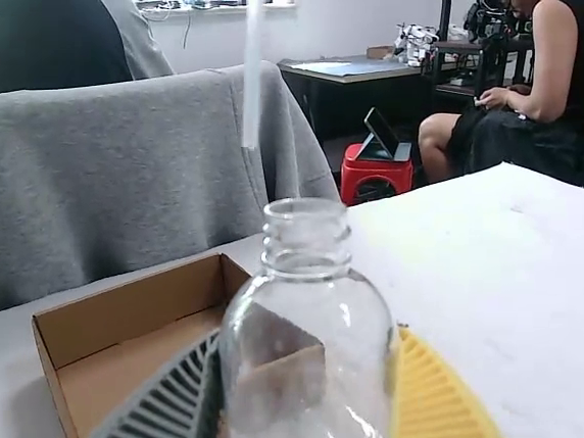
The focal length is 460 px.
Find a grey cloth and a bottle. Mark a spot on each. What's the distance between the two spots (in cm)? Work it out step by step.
Grey cloth: pixel (90, 184), depth ≈ 45.3 cm
Bottle: pixel (308, 346), depth ≈ 10.1 cm
Difference across the image ≈ 21.6 cm
Depth difference = 45.3 - 10.1 = 35.2 cm
Straight-line distance = sqrt(difference across the image^2 + depth difference^2) = sqrt(21.6^2 + 35.2^2) = 41.3 cm
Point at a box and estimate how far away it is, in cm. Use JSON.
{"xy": [101, 342], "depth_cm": 39.2}
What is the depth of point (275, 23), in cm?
234.3
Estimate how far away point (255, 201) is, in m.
0.532
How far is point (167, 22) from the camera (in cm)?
215.0
